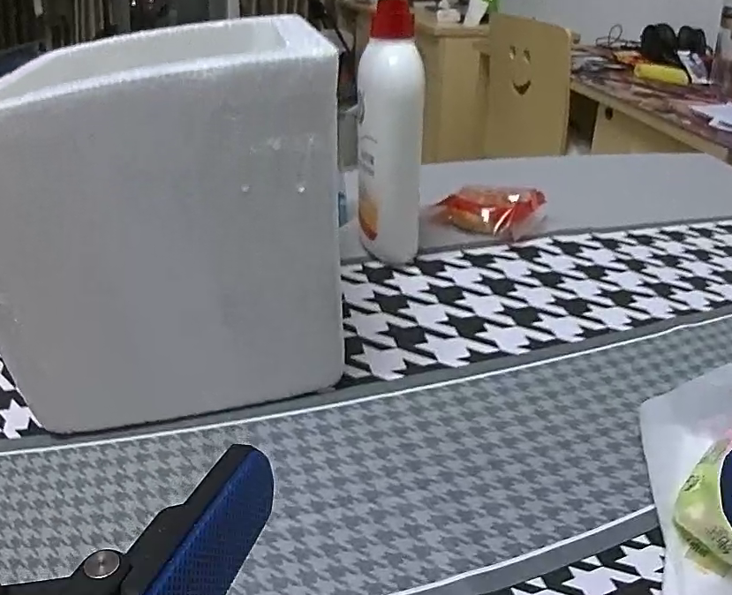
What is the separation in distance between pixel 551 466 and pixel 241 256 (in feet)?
0.522

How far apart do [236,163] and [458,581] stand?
174 millimetres

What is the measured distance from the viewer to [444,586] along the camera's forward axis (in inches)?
7.05

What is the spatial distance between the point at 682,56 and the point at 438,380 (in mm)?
1228

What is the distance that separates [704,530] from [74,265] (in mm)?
266

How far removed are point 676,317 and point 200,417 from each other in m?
0.287

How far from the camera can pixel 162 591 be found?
0.071 meters

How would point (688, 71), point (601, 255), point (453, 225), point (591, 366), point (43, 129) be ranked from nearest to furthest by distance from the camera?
point (43, 129) → point (591, 366) → point (601, 255) → point (453, 225) → point (688, 71)

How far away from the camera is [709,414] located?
0.690 ft

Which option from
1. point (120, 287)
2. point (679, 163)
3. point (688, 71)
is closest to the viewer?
point (120, 287)

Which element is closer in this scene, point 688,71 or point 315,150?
point 315,150

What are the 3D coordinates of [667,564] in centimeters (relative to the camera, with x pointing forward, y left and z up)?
(16.8, -11.0, -10.6)

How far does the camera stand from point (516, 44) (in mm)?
1115

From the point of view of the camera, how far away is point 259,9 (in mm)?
3208

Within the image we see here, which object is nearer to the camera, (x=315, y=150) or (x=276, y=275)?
(x=315, y=150)

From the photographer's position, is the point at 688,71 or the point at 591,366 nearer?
the point at 591,366

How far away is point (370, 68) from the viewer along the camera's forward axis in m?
0.307

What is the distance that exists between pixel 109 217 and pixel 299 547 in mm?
144

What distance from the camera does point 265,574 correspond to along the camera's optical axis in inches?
7.38

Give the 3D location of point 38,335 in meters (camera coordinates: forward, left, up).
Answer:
(0.210, 0.148, -0.016)

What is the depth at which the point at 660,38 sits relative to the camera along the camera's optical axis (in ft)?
3.619

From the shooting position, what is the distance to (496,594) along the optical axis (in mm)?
174

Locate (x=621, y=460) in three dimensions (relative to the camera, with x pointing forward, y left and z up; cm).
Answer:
(21.9, -11.2, -7.5)
